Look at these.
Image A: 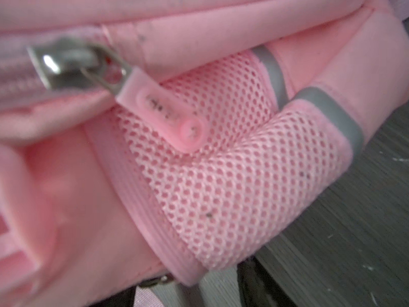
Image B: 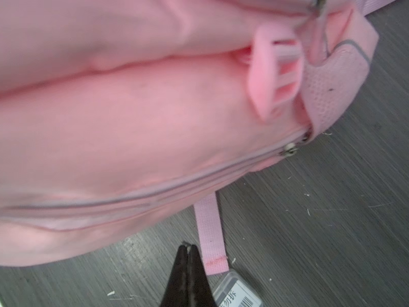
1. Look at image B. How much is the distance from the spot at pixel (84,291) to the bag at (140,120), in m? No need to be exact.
0.22
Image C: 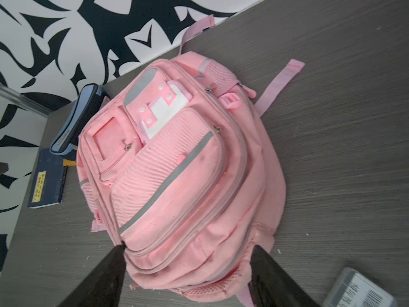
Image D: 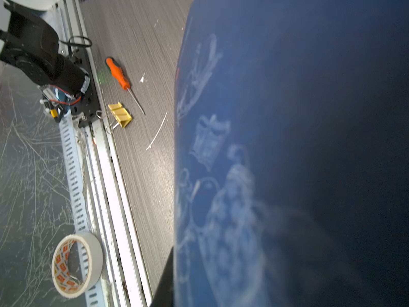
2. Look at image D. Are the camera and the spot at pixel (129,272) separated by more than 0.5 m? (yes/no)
no
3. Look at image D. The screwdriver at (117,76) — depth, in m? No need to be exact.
0.35
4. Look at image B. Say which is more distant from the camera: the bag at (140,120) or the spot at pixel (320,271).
spot at pixel (320,271)
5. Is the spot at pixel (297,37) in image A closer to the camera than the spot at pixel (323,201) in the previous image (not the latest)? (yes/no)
yes
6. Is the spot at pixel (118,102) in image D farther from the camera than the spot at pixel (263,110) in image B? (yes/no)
yes
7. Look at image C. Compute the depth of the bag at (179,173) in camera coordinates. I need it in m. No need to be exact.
0.22
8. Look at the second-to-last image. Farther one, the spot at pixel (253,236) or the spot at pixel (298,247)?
spot at pixel (298,247)
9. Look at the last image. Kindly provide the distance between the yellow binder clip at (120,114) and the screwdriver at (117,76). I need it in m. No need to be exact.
0.08
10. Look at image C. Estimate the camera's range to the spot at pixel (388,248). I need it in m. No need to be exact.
0.21
